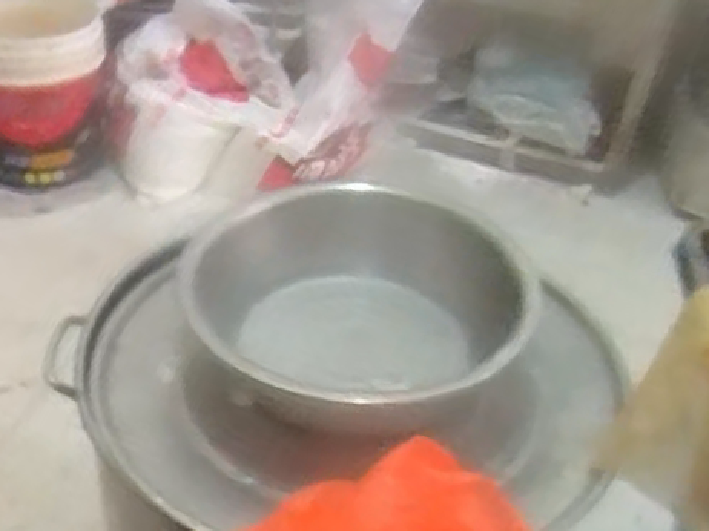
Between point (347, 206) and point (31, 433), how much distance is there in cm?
68.2

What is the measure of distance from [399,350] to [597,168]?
1.108 meters

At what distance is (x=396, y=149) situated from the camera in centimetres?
202.8

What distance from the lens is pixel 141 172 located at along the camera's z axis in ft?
6.030

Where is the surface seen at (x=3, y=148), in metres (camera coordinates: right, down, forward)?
(-0.645, -0.216, 1.704)

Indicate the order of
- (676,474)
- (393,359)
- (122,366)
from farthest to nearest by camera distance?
(393,359)
(122,366)
(676,474)

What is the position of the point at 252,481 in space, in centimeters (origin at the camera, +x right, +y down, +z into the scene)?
(-8.5, 18.0, 78.3)

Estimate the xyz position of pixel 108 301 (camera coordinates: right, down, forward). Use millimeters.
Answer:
(-244, 36, 922)

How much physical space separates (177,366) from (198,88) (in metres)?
1.152

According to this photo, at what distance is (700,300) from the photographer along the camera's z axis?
0.821 metres

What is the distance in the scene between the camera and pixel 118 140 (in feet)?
6.099

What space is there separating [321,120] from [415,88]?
1.381 ft

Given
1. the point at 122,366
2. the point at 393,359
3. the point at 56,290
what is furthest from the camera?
the point at 56,290

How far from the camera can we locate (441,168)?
202.7cm

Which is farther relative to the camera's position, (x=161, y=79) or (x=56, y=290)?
(x=161, y=79)

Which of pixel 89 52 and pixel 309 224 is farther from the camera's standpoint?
pixel 89 52

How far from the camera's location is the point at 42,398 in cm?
141.4

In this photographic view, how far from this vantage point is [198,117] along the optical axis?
181.7 cm

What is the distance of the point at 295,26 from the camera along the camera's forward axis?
77.45 inches

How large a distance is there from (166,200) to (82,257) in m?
0.214

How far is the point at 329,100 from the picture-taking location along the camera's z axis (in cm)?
181.7

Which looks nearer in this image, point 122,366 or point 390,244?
point 122,366

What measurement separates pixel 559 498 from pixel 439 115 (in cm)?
146.0
